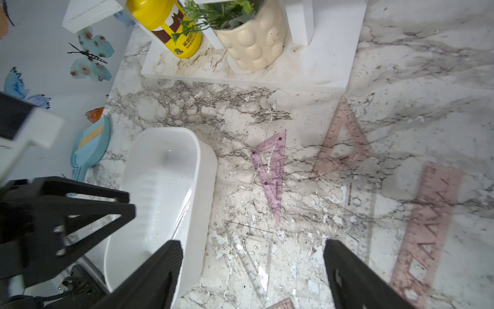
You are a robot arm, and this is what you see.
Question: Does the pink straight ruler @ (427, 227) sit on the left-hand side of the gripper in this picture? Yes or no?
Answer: no

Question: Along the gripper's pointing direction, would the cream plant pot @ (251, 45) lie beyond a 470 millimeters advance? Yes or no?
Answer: no

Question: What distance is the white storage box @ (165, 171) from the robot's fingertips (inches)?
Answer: 11.7 inches

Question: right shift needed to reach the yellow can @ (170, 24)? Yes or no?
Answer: no

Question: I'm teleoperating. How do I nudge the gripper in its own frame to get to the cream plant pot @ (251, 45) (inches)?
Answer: 0.1 inches right, 4.2 inches up, 8.5 inches forward

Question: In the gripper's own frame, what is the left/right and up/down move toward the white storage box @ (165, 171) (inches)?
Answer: 6.6 inches left, 3.7 inches down

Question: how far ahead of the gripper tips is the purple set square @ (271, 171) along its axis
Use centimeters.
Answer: 16.2 centimeters

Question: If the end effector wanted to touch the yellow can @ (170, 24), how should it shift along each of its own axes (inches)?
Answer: 5.4 inches left, 5.5 inches up, 11.7 inches forward

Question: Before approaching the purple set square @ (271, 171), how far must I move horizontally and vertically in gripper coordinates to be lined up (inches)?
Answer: 1.3 inches right, 2.0 inches down

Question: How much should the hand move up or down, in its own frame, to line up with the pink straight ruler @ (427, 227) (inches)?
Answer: 2.3 inches down

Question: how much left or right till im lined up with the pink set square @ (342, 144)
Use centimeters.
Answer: 12.4 centimeters right

